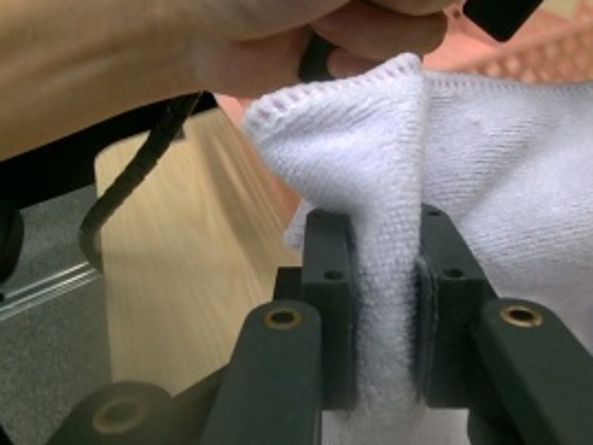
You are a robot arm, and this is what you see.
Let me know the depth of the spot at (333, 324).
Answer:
Relative to the camera, the spot at (333, 324) sits at a depth of 7.8 cm.
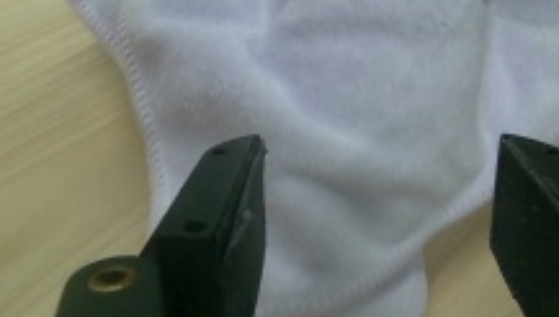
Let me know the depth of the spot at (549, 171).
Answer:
Relative to the camera, the spot at (549, 171) sits at a depth of 8.3 cm.
